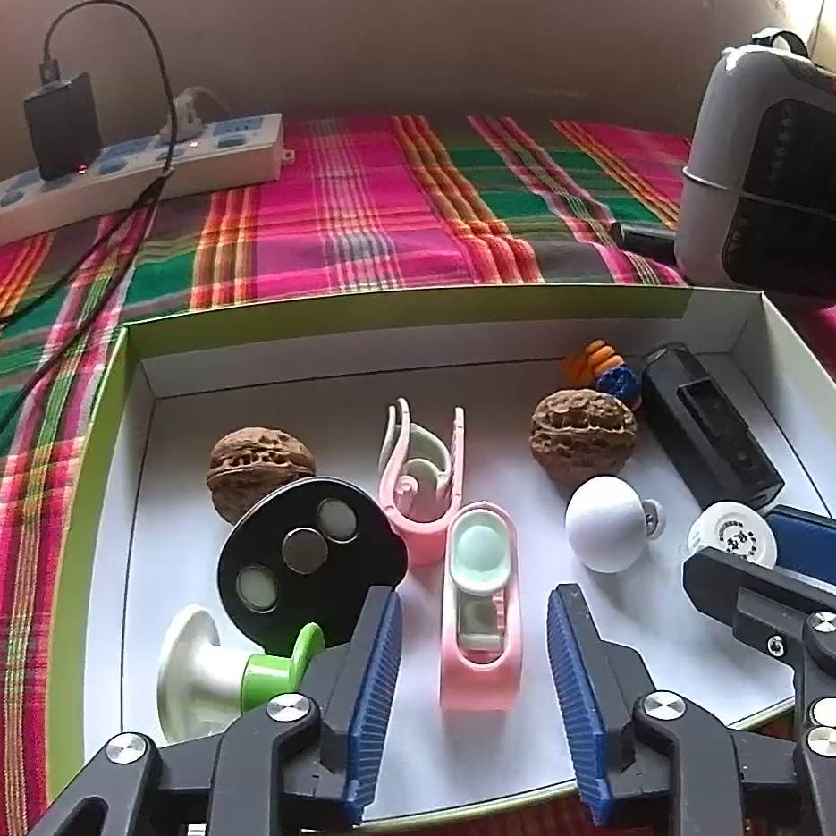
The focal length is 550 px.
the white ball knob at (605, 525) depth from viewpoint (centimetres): 13.9
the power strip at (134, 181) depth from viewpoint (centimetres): 25.8
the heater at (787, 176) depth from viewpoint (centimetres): 19.4
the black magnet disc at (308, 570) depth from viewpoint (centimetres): 11.9
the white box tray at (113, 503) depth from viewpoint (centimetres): 13.1
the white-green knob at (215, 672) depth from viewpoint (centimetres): 9.7
